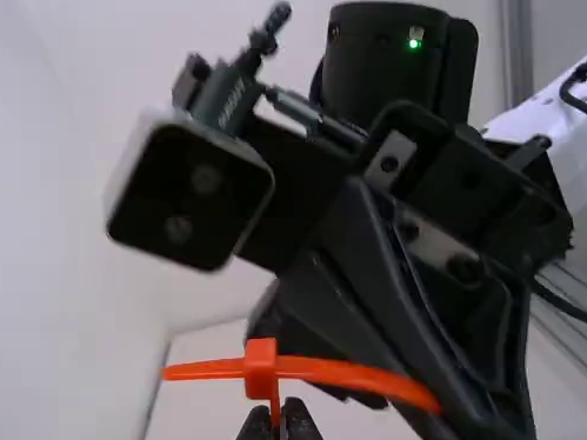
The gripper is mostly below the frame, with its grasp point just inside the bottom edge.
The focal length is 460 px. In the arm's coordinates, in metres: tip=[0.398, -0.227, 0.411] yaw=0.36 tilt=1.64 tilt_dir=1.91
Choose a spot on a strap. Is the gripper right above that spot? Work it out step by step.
Strap: at (360, 380)
Going straight down, the gripper lands at: (278, 426)
Gap right in the picture ≈ 0.019 m
Gap up in the picture ≈ -0.001 m
Picture right, in the arm's axes = (cos(yaw), sin(yaw)) = (cos(0.36), sin(0.36)) = (0.936, 0.352)
Picture up, in the arm's axes = (-sin(yaw), cos(yaw)) = (-0.352, 0.936)
Move = gap right · picture right + gap up · picture up = 0.019 · (0.936, 0.352) + (-0.001) · (-0.352, 0.936) = (0.018, 0.006) m
Goal = tip + move = (0.398, -0.227) + (0.018, 0.006) = (0.416, -0.221) m
Length of the move = √(0.018² + 0.006²) = 0.019 m
Lined up (within 0.02 m)? 0.019 < 0.02, so yes
